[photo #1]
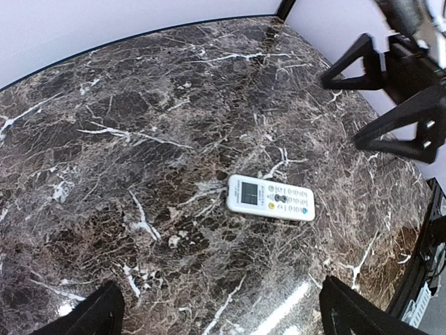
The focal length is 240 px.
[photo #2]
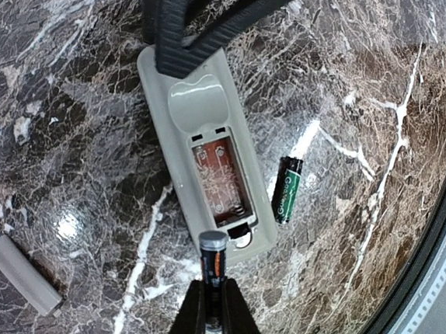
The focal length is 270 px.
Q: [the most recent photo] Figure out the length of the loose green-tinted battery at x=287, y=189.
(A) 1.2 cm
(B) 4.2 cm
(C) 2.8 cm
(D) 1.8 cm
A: B
